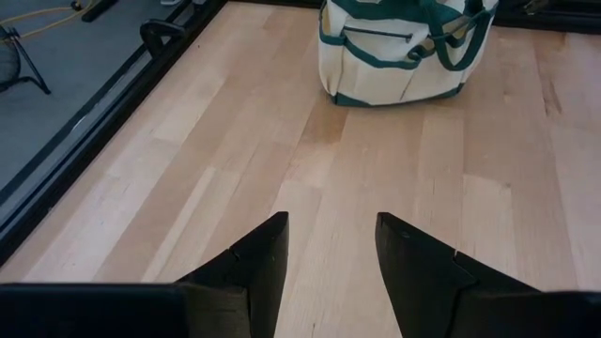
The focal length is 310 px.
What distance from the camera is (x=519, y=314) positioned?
0.145 feet

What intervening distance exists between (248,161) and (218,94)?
0.134m

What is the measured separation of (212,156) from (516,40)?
47.6 centimetres

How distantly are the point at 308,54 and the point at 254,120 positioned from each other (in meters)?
0.153

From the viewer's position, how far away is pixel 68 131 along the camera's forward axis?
1.648 m

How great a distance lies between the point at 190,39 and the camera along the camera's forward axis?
0.500 meters

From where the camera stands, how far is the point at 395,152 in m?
0.351

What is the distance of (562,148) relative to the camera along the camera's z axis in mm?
340

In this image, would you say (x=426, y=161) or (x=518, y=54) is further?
(x=518, y=54)

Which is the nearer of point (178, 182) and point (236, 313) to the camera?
point (236, 313)

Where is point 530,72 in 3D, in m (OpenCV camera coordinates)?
(0.313, -0.137, 0.415)

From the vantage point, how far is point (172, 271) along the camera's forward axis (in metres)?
0.289

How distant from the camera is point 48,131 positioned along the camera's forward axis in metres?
1.664

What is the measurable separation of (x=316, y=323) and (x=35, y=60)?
2713 millimetres

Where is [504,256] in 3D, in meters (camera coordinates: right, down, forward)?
(0.185, 0.078, 0.276)

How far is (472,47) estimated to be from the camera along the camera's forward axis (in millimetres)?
318

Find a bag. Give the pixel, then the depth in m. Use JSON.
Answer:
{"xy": [394, 56], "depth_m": 0.315}

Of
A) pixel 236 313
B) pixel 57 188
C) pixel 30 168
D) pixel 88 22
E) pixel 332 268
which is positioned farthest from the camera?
pixel 88 22
